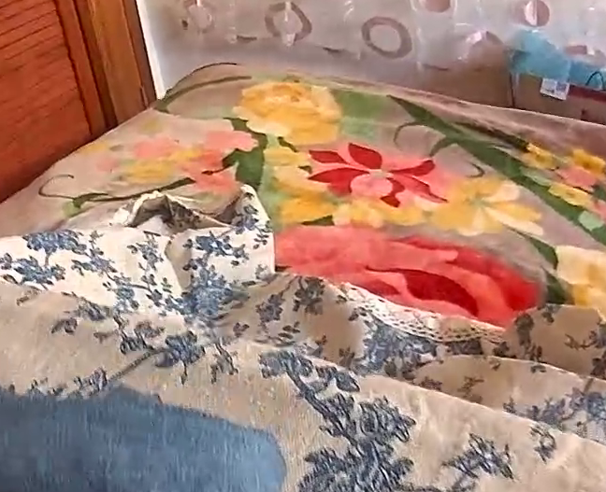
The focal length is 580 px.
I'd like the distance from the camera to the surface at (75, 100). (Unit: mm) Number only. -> 1093
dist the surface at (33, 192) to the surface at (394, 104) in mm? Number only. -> 688
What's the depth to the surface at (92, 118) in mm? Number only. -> 1147
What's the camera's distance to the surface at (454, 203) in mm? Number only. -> 887
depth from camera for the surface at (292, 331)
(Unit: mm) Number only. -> 587
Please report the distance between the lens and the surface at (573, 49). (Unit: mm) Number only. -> 1588
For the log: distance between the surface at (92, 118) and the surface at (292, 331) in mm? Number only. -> 784
